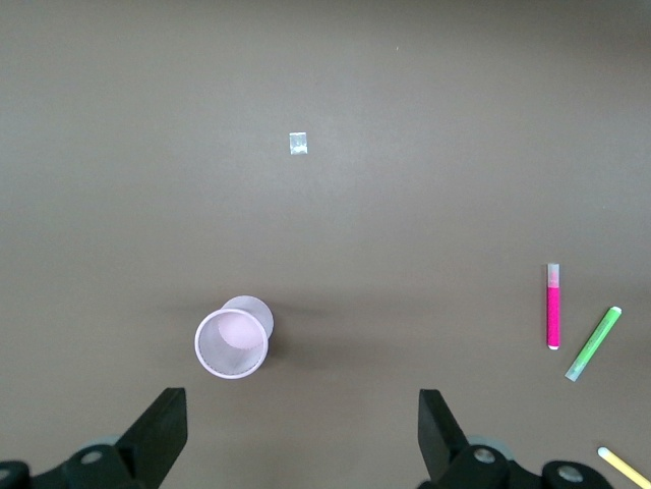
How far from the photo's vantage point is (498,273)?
0.590 metres

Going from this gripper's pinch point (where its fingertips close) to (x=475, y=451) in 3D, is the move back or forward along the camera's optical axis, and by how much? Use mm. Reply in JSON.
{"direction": "back", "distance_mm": 58}

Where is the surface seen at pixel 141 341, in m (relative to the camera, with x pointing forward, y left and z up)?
(0.588, 0.280, -0.139)

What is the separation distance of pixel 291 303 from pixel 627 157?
0.541 m

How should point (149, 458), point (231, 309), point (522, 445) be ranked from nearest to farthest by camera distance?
point (149, 458)
point (231, 309)
point (522, 445)

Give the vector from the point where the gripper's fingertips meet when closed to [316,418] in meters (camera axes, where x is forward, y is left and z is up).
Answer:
(0.441, 0.008, -0.198)

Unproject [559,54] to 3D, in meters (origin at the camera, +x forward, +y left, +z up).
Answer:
(0.561, -0.333, 0.279)

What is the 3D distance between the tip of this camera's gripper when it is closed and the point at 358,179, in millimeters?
443

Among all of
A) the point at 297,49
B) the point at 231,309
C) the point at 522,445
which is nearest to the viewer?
the point at 231,309

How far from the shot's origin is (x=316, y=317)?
0.591 m

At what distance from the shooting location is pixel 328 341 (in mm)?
595

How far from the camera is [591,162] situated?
577mm

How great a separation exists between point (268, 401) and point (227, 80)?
476 mm

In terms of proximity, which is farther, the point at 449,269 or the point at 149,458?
the point at 449,269

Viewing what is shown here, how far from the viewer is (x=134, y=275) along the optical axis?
1.897 feet

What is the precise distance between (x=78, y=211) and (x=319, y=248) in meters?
0.354

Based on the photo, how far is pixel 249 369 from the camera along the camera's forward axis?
50.8cm

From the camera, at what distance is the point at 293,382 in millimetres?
599

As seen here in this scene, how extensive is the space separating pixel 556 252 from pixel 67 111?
2.432ft

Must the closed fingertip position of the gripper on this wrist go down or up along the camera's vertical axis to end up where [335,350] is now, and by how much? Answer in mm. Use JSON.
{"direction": "down", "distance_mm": 92}

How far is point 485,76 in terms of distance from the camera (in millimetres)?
562

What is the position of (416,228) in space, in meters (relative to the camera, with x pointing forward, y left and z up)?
(0.581, -0.129, 0.030)

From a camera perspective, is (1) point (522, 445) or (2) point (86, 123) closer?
(2) point (86, 123)

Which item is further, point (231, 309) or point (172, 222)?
point (172, 222)

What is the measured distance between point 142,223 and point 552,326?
0.628 meters

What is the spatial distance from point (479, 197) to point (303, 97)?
11.56 inches

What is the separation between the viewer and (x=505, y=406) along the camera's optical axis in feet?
2.001
